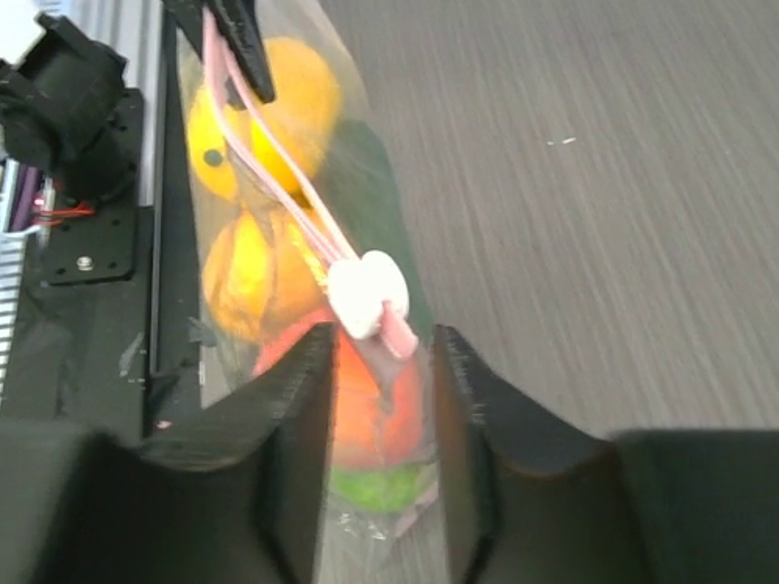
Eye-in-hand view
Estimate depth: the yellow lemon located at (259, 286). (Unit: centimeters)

about 24 cm

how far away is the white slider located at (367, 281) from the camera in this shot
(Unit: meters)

about 0.11 m

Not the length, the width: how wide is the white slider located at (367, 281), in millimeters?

about 15 mm

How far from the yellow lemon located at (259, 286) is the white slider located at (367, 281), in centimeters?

about 13 cm

